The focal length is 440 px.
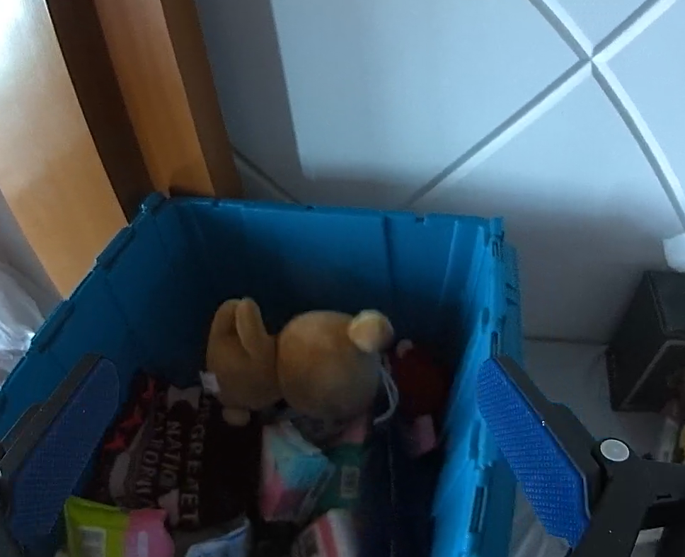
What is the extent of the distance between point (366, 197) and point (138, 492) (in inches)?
17.60

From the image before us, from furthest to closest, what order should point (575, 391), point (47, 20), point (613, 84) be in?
point (575, 391) → point (613, 84) → point (47, 20)

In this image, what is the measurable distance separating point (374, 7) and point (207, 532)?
1.771ft

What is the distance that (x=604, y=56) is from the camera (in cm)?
35.8

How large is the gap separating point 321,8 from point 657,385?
0.64m

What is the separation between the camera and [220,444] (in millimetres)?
408

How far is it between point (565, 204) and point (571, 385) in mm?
275

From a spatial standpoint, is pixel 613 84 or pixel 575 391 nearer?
pixel 613 84

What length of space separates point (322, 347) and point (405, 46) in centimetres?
32.8

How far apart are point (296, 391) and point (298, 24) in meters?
0.40

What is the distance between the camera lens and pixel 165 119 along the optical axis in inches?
17.02

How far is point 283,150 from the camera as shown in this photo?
0.55 meters

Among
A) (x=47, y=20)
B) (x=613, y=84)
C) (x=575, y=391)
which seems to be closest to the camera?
(x=47, y=20)

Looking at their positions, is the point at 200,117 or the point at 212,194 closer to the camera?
the point at 200,117

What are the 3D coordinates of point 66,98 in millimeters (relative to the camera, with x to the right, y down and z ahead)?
(-309, -197, 387)

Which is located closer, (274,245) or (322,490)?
(322,490)

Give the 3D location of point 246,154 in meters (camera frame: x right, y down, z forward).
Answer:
(-0.131, -0.169, 0.571)

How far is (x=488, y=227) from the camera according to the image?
40.0 cm

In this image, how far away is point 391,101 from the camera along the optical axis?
468 millimetres

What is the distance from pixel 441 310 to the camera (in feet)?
1.64

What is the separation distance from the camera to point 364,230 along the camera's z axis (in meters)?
0.45

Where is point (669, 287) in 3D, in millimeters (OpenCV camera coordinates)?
(435, 26, 460)

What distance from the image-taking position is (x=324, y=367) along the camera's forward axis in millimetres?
424
